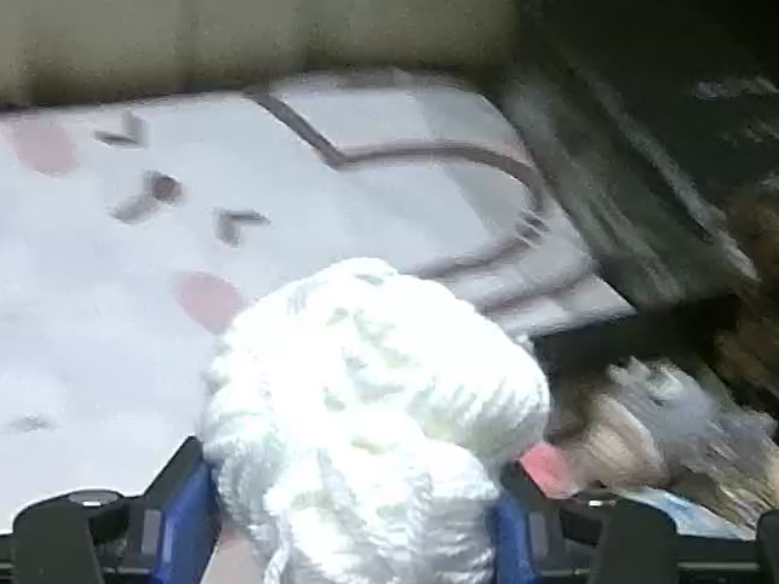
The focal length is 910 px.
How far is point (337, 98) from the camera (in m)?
0.525
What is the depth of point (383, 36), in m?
0.541
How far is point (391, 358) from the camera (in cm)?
12.9
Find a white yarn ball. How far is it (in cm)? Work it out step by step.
Location: (371, 406)
Edges: (204, 419), (490, 514)
Apparent span = sqrt((490 - 204)**2 + (514 - 419)**2) = 301 px
Physical span ~ 4.4 cm
Depth = focal length * physical span / apparent span = 910 * 4.4 / 301 = 13.3 cm
